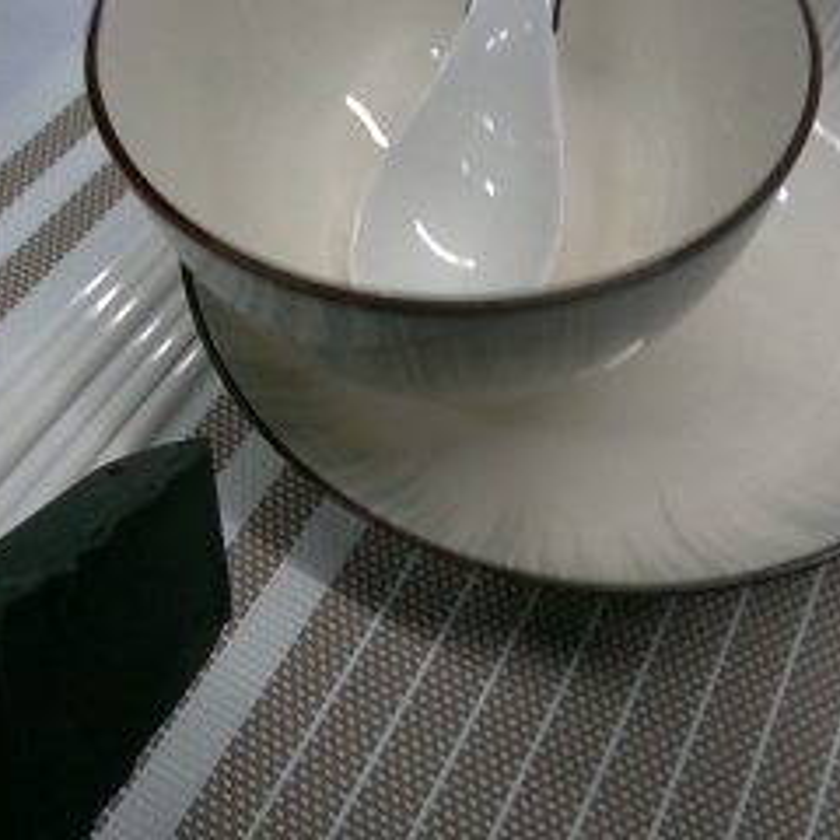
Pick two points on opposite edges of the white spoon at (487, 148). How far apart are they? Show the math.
Real size: about 3.7 cm
Edge pixels: (390, 148), (561, 148)
Size in the image = 561 - 390 = 171 px
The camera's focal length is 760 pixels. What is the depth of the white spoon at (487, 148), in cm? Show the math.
Distance = focal length * real size / size in the image = 760 * 3.7 / 171 = 16.4 cm
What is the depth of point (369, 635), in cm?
14.9
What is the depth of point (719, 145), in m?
0.15
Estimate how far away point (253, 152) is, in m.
0.15
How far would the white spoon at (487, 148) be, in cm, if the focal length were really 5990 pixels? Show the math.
Distance = focal length * real size / size in the image = 5990 * 3.7 / 171 = 129.6 cm
